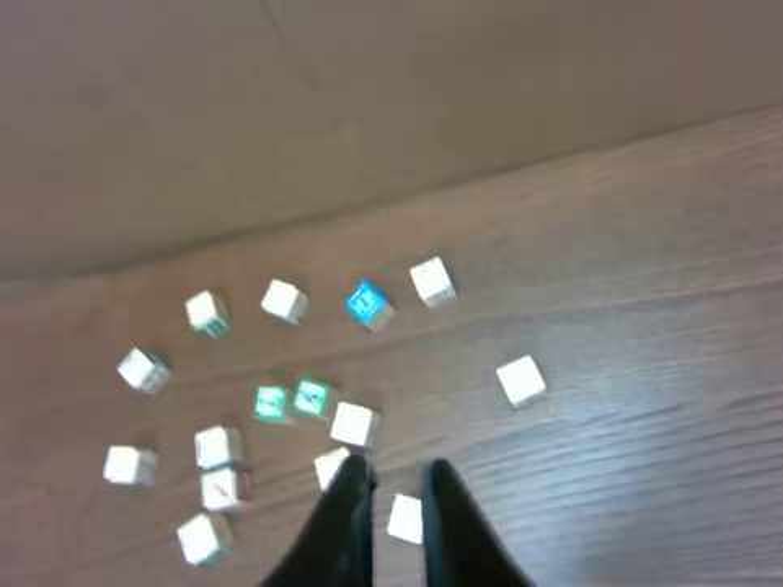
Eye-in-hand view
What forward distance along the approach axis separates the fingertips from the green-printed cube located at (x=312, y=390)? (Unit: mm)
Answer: Looks like 328 millimeters.
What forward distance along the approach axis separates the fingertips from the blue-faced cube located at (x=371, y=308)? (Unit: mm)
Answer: Looks like 373 millimeters.
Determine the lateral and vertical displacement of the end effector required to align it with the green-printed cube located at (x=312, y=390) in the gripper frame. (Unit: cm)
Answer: You'd move 9.2 centimeters to the left and 21.1 centimeters down.
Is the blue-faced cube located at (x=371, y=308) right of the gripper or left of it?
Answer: For the blue-faced cube located at (x=371, y=308), it's left.
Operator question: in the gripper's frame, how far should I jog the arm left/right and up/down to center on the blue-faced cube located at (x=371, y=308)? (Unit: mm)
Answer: The alignment correction needed for the blue-faced cube located at (x=371, y=308) in the end effector's frame is 40 millimeters to the left and 150 millimeters down.
